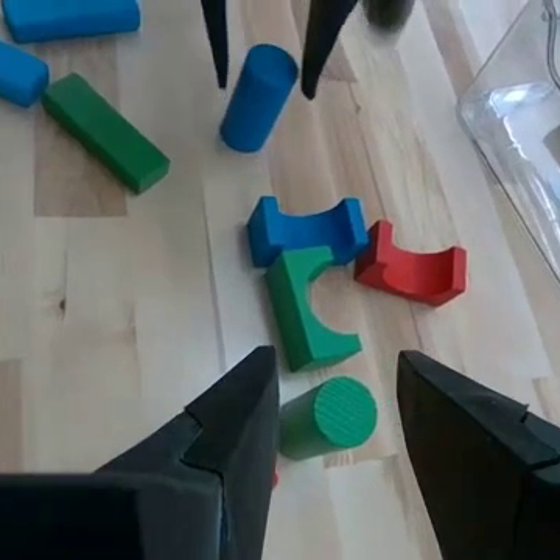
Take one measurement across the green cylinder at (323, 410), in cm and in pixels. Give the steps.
Actual span ~ 2.7 cm
Opposite edges: (318, 386), (333, 451)
Span in the image = sqrt((333 - 318)**2 + (451 - 386)**2) = 67 px
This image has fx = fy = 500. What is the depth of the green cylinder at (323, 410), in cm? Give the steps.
Distance from the camera = focal length * actual span / span in the image = 500 * 2.7 / 67 = 20.1 cm
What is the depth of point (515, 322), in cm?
34.0
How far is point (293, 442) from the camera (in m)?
0.233
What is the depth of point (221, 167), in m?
0.307
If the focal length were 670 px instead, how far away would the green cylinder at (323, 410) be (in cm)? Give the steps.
Distance from the camera = focal length * actual span / span in the image = 670 * 2.7 / 67 = 27.0 cm
